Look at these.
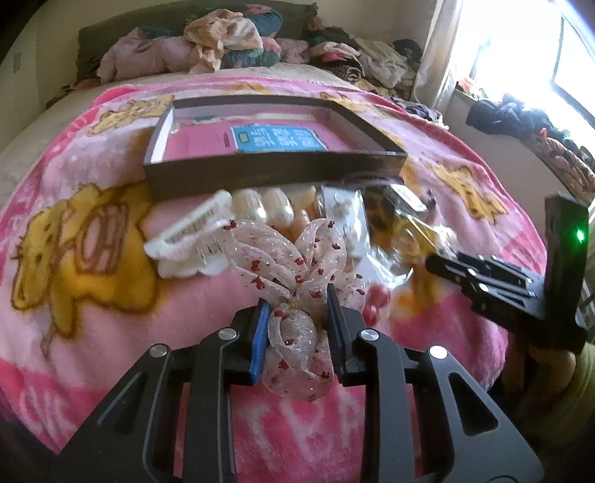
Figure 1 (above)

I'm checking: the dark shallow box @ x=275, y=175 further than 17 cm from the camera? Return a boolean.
True
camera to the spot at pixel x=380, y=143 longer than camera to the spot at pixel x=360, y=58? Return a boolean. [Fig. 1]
False
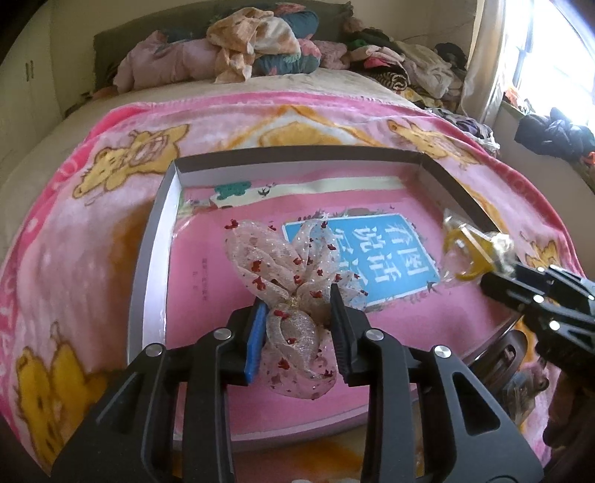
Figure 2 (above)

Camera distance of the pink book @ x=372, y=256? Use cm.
17.5
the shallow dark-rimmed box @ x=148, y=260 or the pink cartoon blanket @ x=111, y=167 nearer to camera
shallow dark-rimmed box
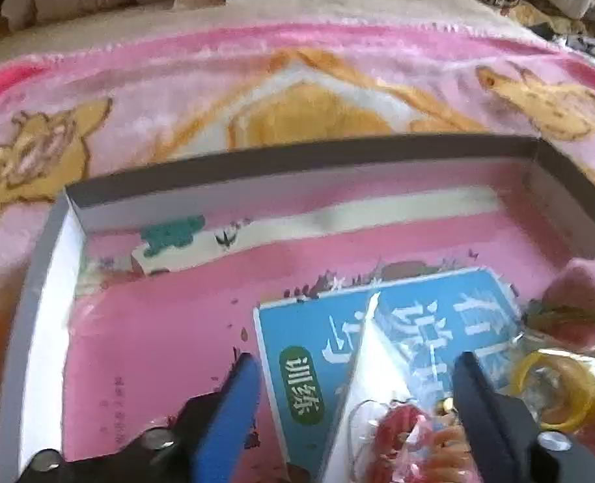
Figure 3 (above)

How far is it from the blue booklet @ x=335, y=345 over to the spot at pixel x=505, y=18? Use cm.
94.5
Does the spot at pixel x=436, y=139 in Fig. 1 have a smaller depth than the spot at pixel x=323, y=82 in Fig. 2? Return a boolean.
True
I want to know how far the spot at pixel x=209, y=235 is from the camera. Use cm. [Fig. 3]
21.3
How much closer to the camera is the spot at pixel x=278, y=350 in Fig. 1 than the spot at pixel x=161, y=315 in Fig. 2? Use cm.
3.2
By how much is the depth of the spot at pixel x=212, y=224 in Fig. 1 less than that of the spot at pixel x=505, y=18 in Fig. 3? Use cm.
60.2
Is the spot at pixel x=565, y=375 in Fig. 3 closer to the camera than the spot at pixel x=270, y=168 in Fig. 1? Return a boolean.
True
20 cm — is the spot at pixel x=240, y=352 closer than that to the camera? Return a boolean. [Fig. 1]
True
